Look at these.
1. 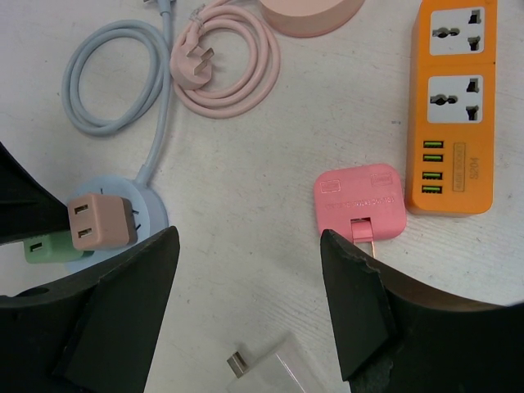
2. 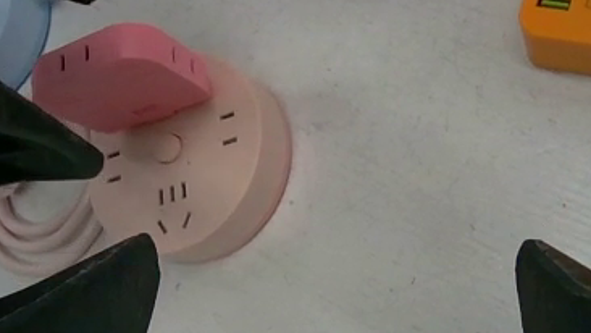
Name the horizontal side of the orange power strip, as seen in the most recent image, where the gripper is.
left
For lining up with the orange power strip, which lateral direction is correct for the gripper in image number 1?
right
